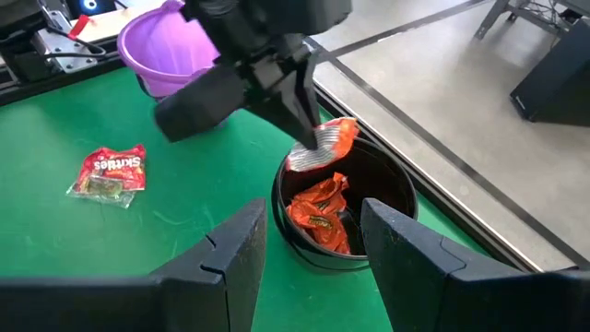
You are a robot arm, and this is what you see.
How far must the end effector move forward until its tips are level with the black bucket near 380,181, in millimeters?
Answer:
234 millimeters
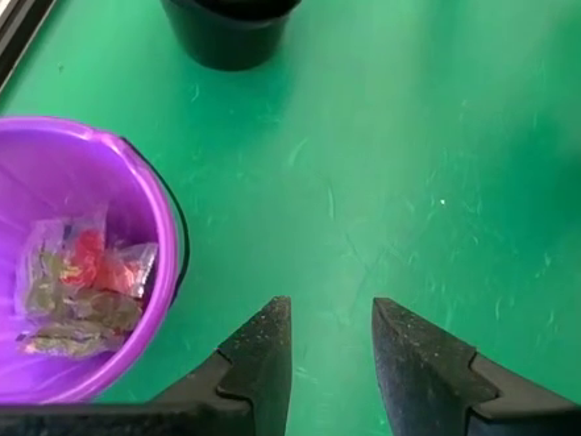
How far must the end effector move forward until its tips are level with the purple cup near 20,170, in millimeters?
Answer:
173 millimeters
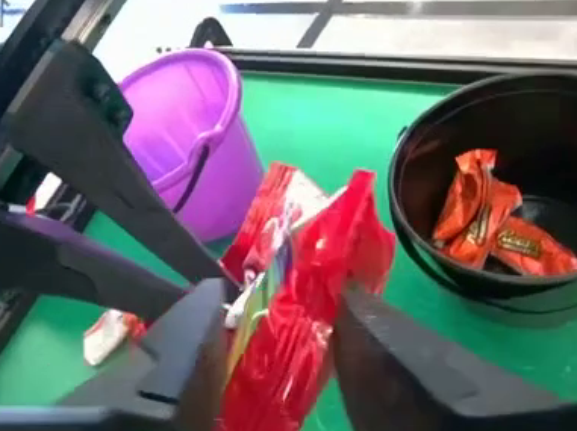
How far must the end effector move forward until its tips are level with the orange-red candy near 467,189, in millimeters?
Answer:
240 millimeters
